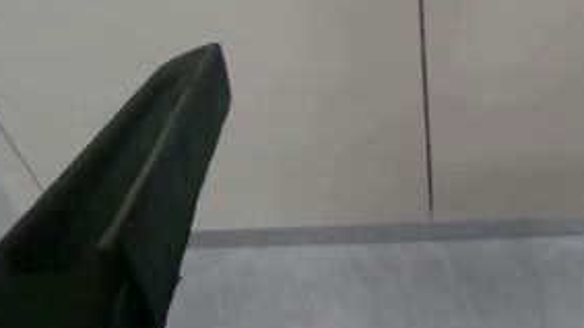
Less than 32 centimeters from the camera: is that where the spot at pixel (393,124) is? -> No.
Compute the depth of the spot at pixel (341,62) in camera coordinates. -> 58.4 centimeters.
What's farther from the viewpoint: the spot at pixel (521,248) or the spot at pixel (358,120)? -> The spot at pixel (521,248).
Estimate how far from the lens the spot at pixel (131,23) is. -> 58.2 centimeters.
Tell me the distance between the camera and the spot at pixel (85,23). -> 58.9 centimeters.
